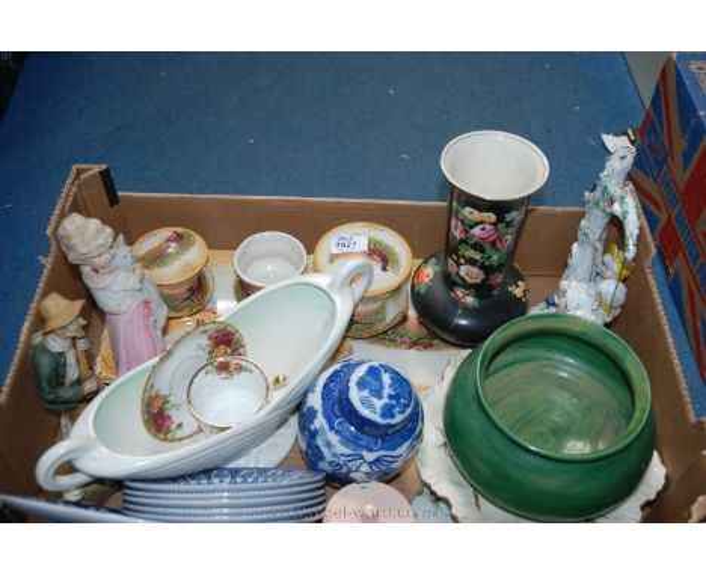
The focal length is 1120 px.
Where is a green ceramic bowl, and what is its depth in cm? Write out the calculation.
Pixel: (551, 418)
Edge pixels: (459, 368), (646, 468)
Size in pixels = √((646 − 459)² + (468 − 368)²) = 212 px
Physical size ≈ 19.8 cm
Depth = focal length × physical size ÷ size in pixels = 1120 × 19.8 ÷ 212 = 104.6 cm
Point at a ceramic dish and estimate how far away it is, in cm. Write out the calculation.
Pixel: (270, 344)
Edge pixels: (47, 489), (370, 281)
Size in pixels = √((370 − 47)² + (489 − 281)²) = 384 px
Physical size ≈ 37.3 cm
Depth = focal length × physical size ÷ size in pixels = 1120 × 37.3 ÷ 384 = 108.8 cm
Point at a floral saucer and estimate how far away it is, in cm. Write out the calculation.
Pixel: (178, 377)
Edge pixels: (150, 433), (221, 321)
Size in pixels = √((221 − 150)² + (433 − 321)²) = 133 px
Physical size ≈ 13.1 cm
Depth = focal length × physical size ÷ size in pixels = 1120 × 13.1 ÷ 133 = 110.3 cm
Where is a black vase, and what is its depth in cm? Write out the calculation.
Pixel: (480, 237)
Edge pixels: (456, 343), (503, 133)
Size in pixels = √((503 − 456)² + (343 − 133)²) = 215 px
Physical size ≈ 22.2 cm
Depth = focal length × physical size ÷ size in pixels = 1120 × 22.2 ÷ 215 = 115.6 cm
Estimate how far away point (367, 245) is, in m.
1.250
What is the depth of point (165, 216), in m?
1.287
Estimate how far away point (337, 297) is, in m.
1.111
